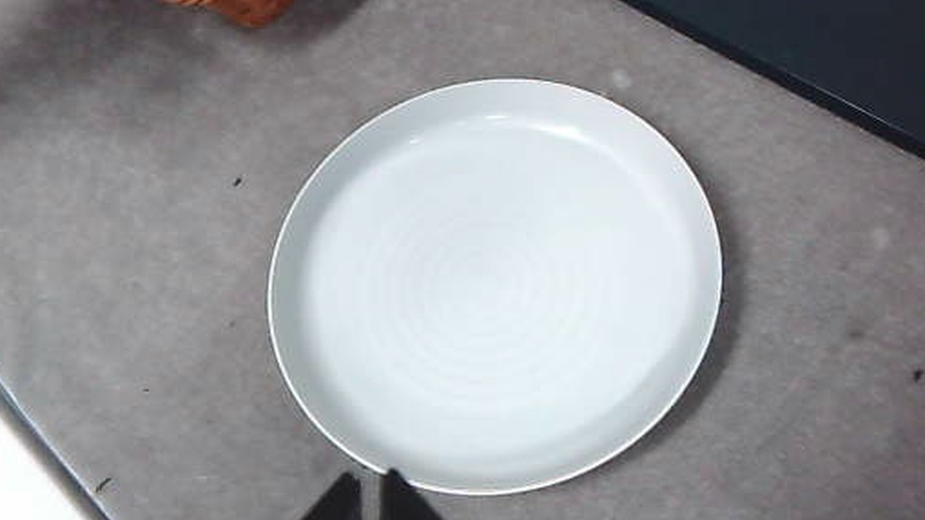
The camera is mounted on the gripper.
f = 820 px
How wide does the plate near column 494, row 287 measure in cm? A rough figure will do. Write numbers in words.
eighteen centimetres

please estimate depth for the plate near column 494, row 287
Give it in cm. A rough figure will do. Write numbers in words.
thirty-five centimetres

